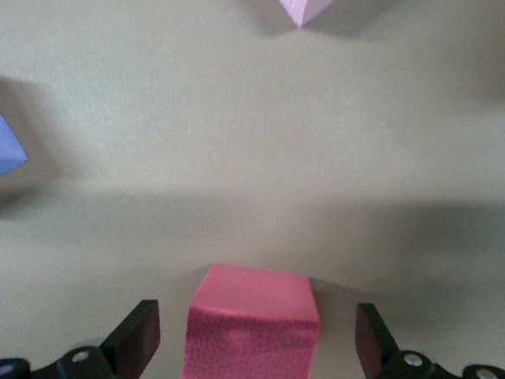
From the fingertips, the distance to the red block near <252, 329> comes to 1.5 centimeters.
